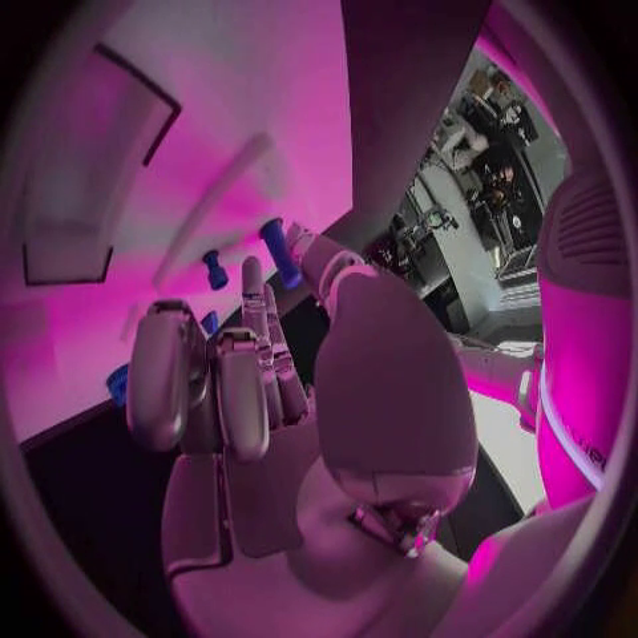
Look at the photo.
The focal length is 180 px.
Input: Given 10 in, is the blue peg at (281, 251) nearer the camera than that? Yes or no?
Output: Yes.
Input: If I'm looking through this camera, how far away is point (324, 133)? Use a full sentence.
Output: In camera coordinates, point (324, 133) has a depth of 91 mm.
